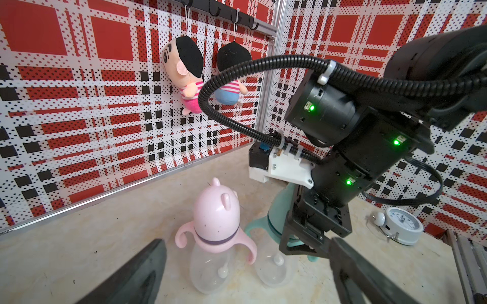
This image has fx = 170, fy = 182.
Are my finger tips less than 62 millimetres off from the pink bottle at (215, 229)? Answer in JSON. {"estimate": false}
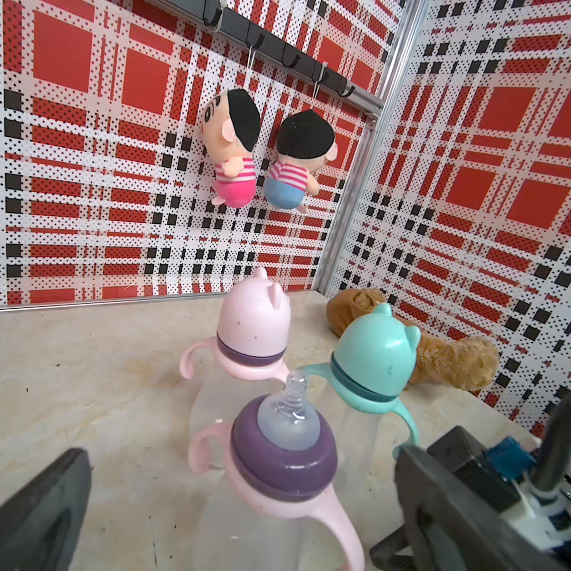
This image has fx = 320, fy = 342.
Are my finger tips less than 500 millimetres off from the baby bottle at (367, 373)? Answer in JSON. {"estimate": true}
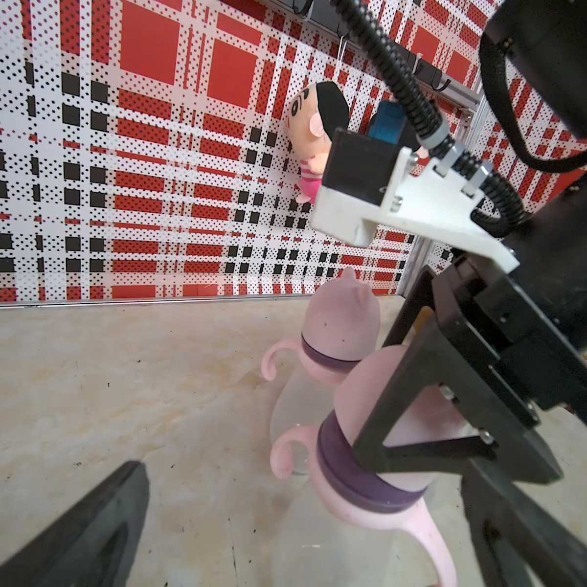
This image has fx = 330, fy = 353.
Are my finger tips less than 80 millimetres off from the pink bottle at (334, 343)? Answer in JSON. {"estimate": false}
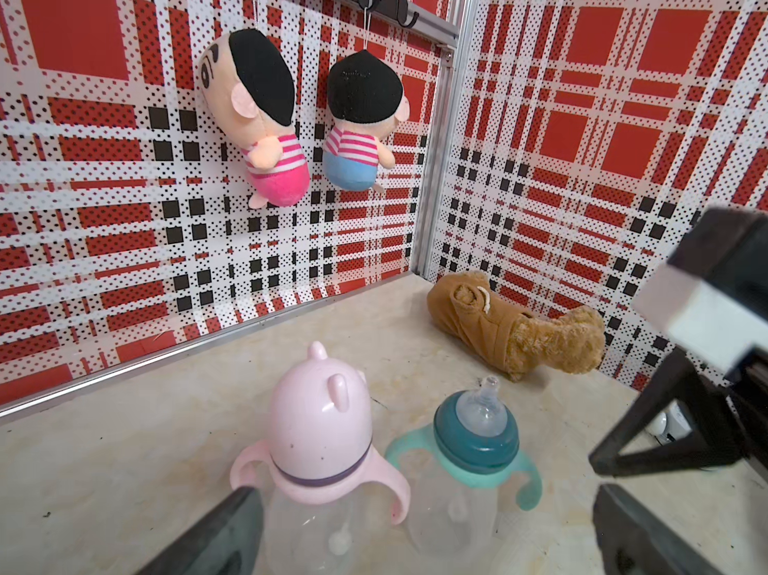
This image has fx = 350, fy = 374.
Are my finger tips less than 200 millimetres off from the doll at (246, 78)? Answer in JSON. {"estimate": false}
